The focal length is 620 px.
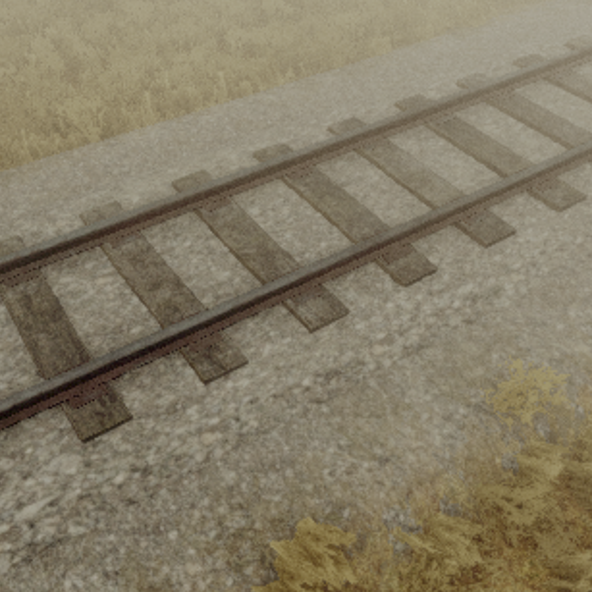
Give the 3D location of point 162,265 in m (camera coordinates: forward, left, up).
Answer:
(5.78, 1.29, 0.28)

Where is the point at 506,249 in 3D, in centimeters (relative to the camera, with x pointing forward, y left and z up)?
(655, -201, 42)

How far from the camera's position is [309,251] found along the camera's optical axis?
6222mm

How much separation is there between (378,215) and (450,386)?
2.12 m

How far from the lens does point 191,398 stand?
15.8 ft

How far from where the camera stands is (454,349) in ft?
18.8

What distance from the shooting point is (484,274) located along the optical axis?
6294 millimetres

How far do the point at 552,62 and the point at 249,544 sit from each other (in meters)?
7.63

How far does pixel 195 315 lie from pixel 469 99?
5085mm

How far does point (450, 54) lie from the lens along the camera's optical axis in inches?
386

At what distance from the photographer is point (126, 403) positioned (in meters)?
4.71

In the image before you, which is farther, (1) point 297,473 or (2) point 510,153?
(2) point 510,153

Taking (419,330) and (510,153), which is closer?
(419,330)

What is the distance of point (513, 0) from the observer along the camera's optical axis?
496 inches

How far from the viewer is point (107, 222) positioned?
5846mm

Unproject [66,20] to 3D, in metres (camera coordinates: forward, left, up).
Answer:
(10.17, 3.85, 4.55)

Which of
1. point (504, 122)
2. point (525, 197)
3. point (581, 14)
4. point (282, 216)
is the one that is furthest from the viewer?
point (581, 14)

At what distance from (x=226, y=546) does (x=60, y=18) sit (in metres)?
9.28

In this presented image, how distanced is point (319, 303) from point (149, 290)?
154cm

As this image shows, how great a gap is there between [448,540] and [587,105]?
6392mm

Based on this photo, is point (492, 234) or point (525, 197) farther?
point (525, 197)

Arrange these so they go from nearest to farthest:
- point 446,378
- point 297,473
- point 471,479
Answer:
point 297,473 < point 471,479 < point 446,378

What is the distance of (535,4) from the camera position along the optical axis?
11.8 meters
